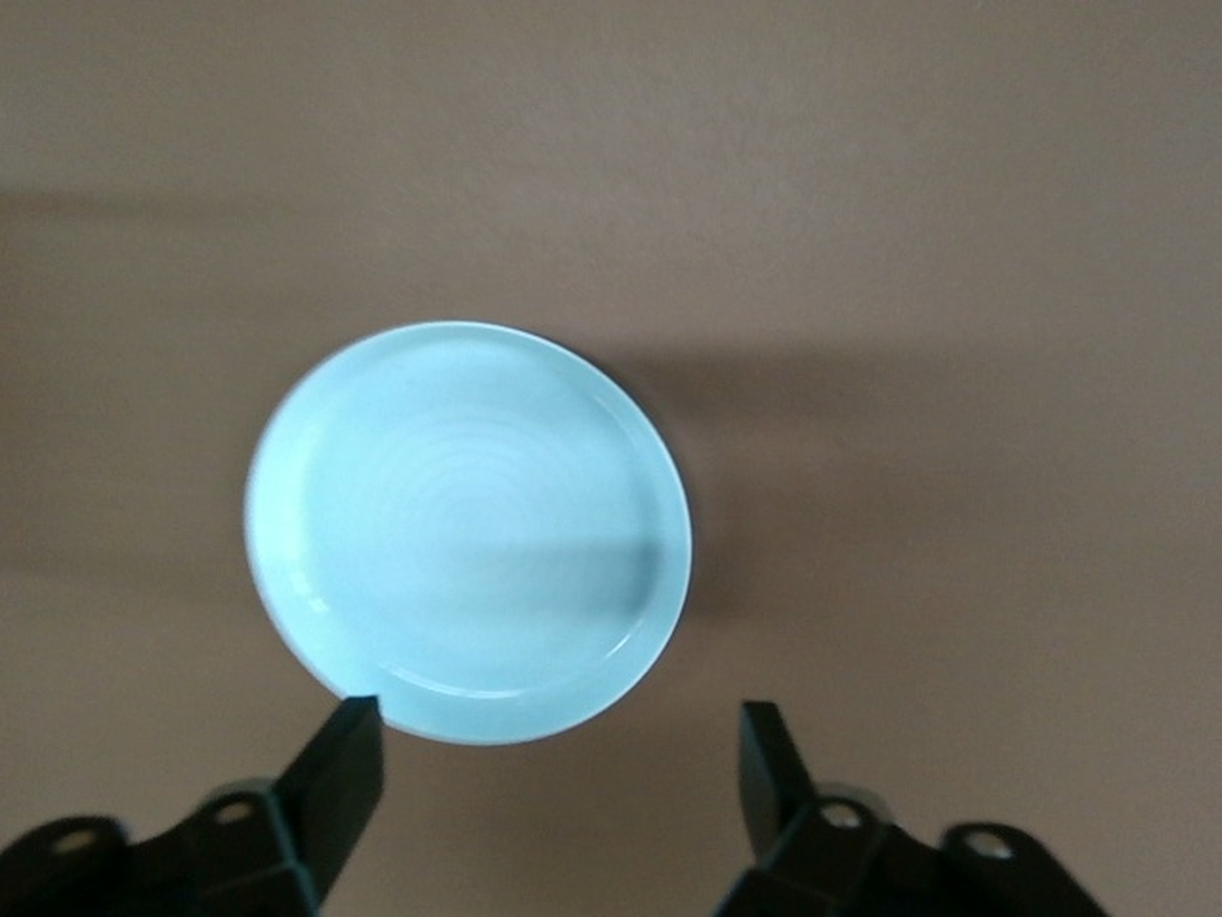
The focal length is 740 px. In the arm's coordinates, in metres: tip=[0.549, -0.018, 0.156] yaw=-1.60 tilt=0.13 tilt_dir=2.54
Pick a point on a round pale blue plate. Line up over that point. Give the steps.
Round pale blue plate: pixel (468, 526)
Spot straight below the gripper: (612, 521)
Error right in the picture ≈ -0.063 m
Error up in the picture ≈ -0.003 m
Picture right, in the arm's axes = (cos(yaw), sin(yaw)) = (cos(-1.60), sin(-1.60)) = (-0.029, -1.000)
Picture up, in the arm's axes = (-sin(yaw), cos(yaw)) = (1.000, -0.029)
Move = error right * picture right + error up * picture up = -0.063 * (-0.029, -1.000) + (-0.003) * (1.000, -0.029) = (-0.001, 0.063) m
Target = tip + move = (0.549, -0.018) + (-0.001, 0.063) = (0.548, 0.045) m
Distance to move = sqrt((-0.001)^2 + 0.063^2) = 0.063 m
Lined up already (within 0.02 m)? 0.063 >= 0.02, so no
